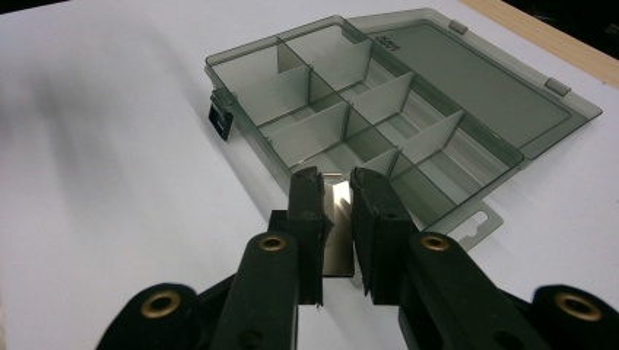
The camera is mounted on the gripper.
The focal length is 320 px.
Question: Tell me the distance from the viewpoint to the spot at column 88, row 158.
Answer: approximately 23.3cm

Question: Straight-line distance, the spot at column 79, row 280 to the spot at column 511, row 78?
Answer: approximately 37.9cm

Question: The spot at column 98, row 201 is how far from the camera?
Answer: approximately 21.3cm

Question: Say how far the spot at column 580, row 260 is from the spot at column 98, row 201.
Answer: approximately 31.7cm

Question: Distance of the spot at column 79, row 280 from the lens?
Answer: approximately 18.2cm

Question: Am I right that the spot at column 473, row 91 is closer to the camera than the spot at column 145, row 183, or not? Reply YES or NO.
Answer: NO

